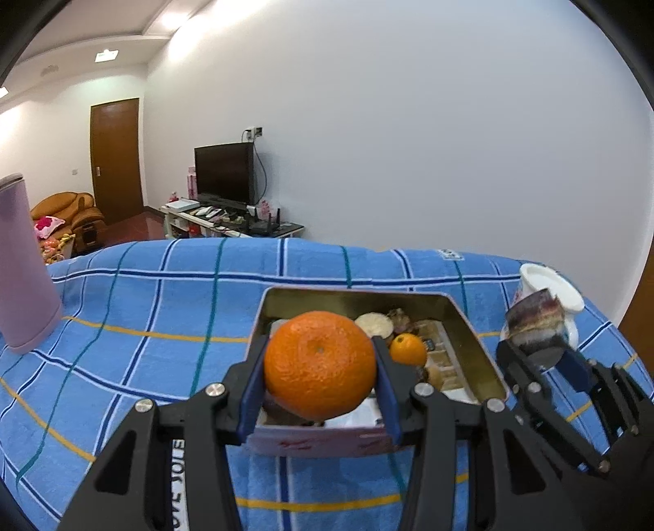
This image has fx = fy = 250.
whats closer to the camera pixel (x=213, y=226) or pixel (x=431, y=420)
=> Pixel (x=431, y=420).
Of pixel (x=304, y=447) and pixel (x=249, y=263), which is a longer way from the camera?
=> Pixel (x=249, y=263).
Would you say pixel (x=189, y=215) or pixel (x=372, y=163) is farther from the camera?
=> Pixel (x=189, y=215).
Compute the depth of pixel (x=507, y=215) in camera coordinates. Roughly is fine.
=> Approximately 34 inches.
How far do you reckon pixel (x=189, y=215) is from pixel (x=304, y=447)? Roughly is fine.
=> Approximately 80 inches.
Quick check: how far is pixel (x=372, y=163) from pixel (x=249, y=263)? Roughly is fine.
=> Approximately 44 inches.
